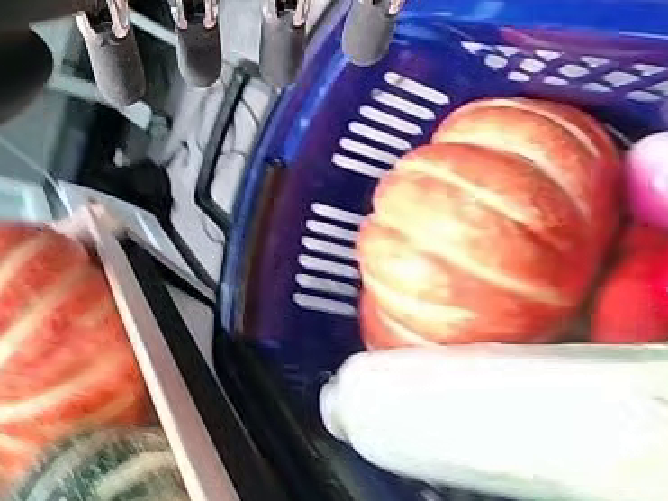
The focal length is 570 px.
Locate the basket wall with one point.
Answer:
(357, 172)

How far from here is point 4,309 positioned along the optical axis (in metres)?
0.363

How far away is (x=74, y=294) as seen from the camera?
39.0cm

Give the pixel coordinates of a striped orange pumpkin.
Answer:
[31,341]

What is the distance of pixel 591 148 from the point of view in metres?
0.352

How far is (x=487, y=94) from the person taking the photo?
0.419 m

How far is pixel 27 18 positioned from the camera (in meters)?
0.052

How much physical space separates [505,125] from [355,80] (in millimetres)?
114

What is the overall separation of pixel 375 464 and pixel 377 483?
0.013 meters

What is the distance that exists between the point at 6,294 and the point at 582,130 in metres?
0.380

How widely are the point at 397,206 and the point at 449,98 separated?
0.389ft

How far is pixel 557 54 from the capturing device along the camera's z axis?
0.330 metres

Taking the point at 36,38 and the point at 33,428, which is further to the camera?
the point at 33,428

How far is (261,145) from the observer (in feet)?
1.393

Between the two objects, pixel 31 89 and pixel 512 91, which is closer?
pixel 31 89

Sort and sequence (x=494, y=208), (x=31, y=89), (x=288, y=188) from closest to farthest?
(x=31, y=89) → (x=494, y=208) → (x=288, y=188)

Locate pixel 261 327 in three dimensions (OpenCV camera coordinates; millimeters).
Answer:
(-60, 62, 464)

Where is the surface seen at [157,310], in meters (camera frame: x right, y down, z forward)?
(-0.139, 0.048, 0.435)

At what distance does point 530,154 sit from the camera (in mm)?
349
